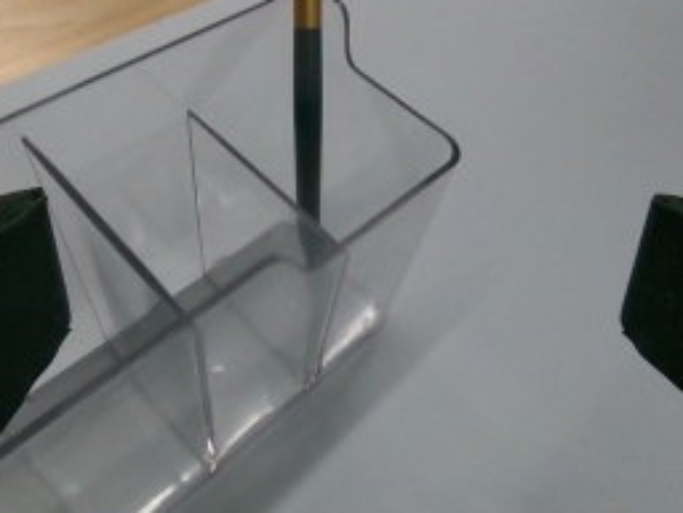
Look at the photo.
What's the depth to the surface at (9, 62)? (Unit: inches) 11.6 in
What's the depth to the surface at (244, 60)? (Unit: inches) 6.1 in
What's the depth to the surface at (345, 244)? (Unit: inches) 4.9 in
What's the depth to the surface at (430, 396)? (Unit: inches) 7.9 in
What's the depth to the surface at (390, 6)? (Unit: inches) 13.2 in
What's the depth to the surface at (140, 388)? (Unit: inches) 3.8 in
